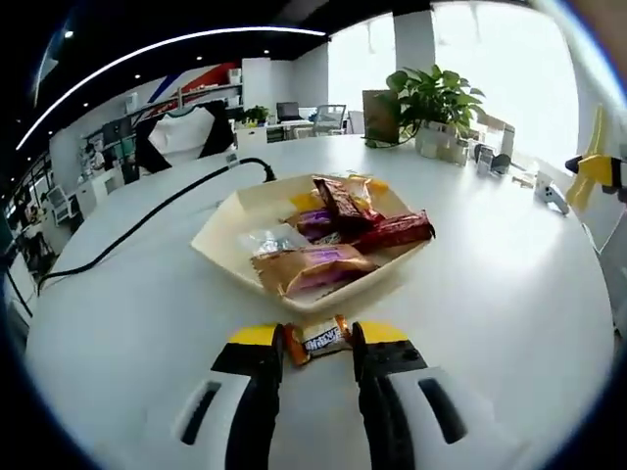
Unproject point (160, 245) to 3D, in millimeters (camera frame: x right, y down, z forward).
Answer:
(-197, 15, 199)

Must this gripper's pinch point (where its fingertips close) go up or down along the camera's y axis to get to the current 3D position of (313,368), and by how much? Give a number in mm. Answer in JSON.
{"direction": "down", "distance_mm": 26}

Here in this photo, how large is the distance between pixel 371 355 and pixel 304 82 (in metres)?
4.952

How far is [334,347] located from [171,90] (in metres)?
5.245

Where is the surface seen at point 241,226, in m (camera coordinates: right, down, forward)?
(-0.086, -0.007, 0.216)

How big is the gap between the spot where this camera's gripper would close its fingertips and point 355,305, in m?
0.031

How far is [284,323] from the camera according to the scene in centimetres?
12.5

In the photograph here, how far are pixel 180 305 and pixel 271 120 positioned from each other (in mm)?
2977

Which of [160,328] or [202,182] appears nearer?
[160,328]

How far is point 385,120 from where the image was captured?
0.718 m

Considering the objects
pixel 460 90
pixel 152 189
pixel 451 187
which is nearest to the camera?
pixel 451 187

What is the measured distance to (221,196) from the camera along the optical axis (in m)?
0.316

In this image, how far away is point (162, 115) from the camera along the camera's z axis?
609mm

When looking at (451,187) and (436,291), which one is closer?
(436,291)

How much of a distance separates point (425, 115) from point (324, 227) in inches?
25.34

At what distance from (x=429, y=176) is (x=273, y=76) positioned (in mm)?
4882

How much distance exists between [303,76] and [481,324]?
5025 mm

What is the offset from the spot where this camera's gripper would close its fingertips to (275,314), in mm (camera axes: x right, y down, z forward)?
(-27, 6, 7)

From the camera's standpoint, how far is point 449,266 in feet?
0.536

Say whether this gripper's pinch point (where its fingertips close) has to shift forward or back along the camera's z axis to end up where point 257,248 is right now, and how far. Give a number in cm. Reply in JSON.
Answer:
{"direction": "forward", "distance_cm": 3.4}

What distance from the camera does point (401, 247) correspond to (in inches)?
6.04

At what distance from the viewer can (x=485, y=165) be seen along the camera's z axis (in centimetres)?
45.8

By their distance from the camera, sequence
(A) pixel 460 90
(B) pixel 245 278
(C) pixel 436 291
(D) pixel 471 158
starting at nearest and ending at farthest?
(B) pixel 245 278
(C) pixel 436 291
(A) pixel 460 90
(D) pixel 471 158

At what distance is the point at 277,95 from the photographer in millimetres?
3864

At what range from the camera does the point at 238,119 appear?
8.136ft

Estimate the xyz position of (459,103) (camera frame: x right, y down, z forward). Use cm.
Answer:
(46.9, -43.3, 46.5)

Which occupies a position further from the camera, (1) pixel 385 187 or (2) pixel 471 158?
(2) pixel 471 158
